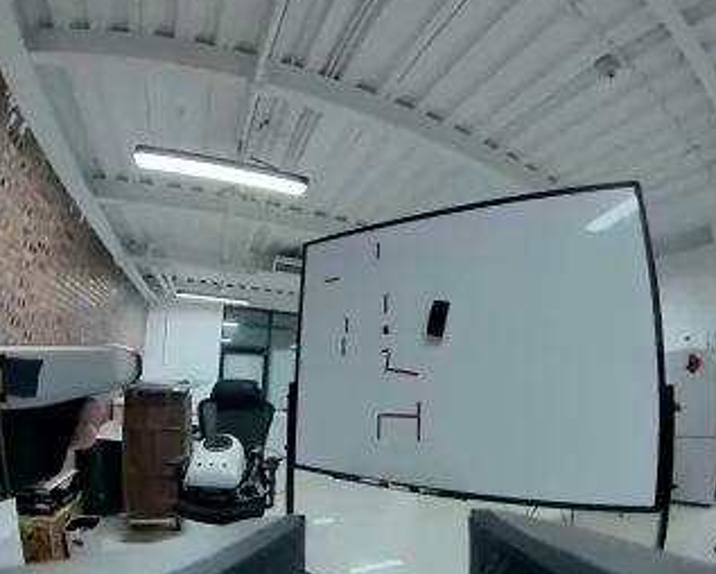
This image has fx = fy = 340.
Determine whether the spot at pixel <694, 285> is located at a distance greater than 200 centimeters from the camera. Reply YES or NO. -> YES
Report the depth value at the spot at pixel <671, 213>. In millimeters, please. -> approx. 2925 millimeters
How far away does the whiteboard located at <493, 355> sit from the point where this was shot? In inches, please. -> approx. 35.8 inches
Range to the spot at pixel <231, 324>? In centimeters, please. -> approx. 440.4 centimeters
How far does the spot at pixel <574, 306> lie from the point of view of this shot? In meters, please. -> approx. 0.826 meters
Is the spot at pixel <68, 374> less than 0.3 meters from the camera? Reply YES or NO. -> YES
